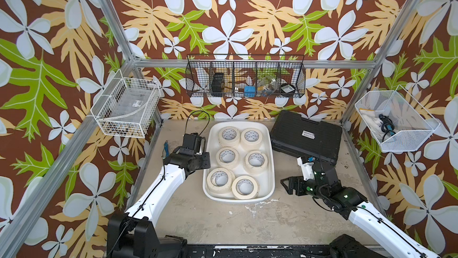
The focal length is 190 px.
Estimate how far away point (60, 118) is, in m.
0.58
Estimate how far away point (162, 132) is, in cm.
119.2
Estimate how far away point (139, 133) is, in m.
0.73
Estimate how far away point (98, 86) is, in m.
0.74
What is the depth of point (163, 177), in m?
0.52
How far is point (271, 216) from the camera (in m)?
0.86
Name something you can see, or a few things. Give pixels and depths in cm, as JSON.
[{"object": "black wire basket", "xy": [214, 79], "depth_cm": 101.5}, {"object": "black box in basket", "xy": [217, 79], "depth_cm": 101.8}, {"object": "blue item in basket", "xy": [250, 91], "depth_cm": 96.9}, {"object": "white wire basket", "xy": [124, 104], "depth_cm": 79.2}]
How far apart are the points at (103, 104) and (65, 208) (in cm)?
36.6
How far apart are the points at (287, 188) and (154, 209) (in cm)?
45.9
